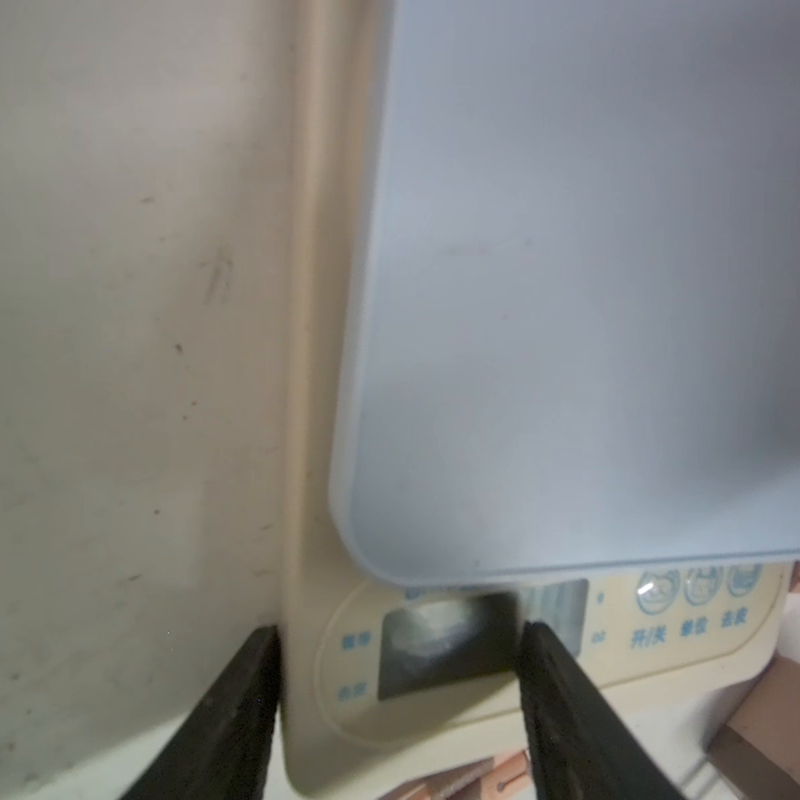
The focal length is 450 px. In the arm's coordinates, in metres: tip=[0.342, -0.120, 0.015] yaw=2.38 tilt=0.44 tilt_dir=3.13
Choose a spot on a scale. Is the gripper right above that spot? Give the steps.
Scale: pixel (401, 695)
Spot straight below the gripper: (405, 648)
Error right in the picture ≈ -0.003 m
Error up in the picture ≈ -0.004 m
Picture right, in the arm's axes = (cos(yaw), sin(yaw)) = (cos(2.38), sin(2.38)) = (-0.724, 0.690)
Picture up, in the arm's axes = (-sin(yaw), cos(yaw)) = (-0.690, -0.724)
Move = error right × picture right + error up × picture up = -0.003 × (-0.724, 0.690) + (-0.004) × (-0.690, -0.724) = (0.005, 0.001) m
Target = tip + move = (0.342, -0.120) + (0.005, 0.001) = (0.347, -0.119) m
Length of the move = √(0.005² + 0.001²) = 0.005 m
Lined up (within 0.02 m)? 0.005 < 0.02, so yes
